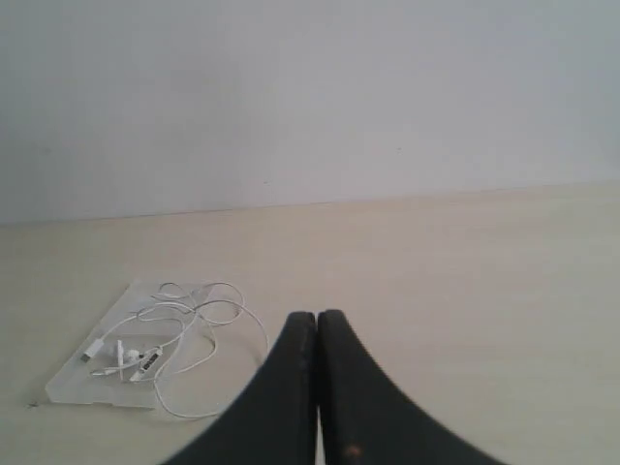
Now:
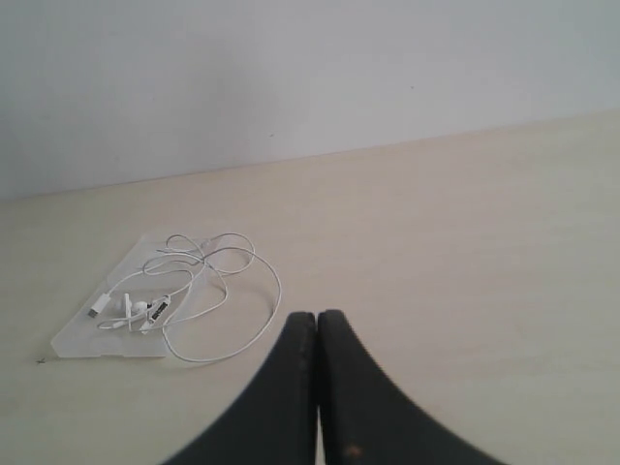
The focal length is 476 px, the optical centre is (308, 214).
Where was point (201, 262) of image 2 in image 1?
[192, 311]
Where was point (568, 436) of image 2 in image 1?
out of view
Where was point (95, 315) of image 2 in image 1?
[88, 360]
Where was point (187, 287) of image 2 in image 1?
[178, 338]
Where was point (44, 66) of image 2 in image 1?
[51, 106]
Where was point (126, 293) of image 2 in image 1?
[119, 339]
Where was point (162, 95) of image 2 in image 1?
[163, 140]
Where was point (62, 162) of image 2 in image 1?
[59, 195]
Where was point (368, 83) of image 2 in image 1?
[359, 144]
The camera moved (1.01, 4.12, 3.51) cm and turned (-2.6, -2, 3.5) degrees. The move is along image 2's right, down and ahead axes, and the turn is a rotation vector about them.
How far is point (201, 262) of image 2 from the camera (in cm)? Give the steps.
Match in image 1: (192, 311)
Lens distortion: small
Corrected for the turn = (192, 311) rotated by (2.6, 2, -3.5) degrees = (216, 294)
Parallax in y = 294 - 262 = 32 px
Pixels from centre = 294 - 214 = 80 px
Depth = (focal length × move down - pixels from centre × move ahead) / parallax = (476 × 4.12 - 80 × 3.51) / 32 = (1961.12 - 280.8) / 32 = 1680.32 / 32 = 52.5 cm
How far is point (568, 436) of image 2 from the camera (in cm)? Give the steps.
Match in image 1: out of view, so can't triangulate
Depth by eye ≈ 28.6 cm
